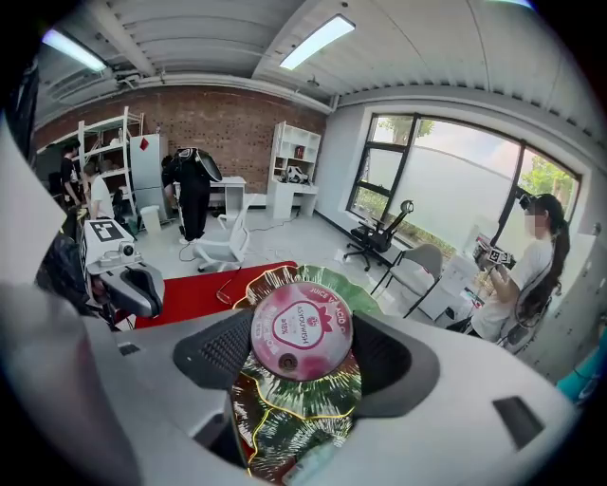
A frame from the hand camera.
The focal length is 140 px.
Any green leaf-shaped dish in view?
Yes.
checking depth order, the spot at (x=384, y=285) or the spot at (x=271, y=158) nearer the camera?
The spot at (x=384, y=285).
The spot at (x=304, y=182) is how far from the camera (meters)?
3.10 meters.
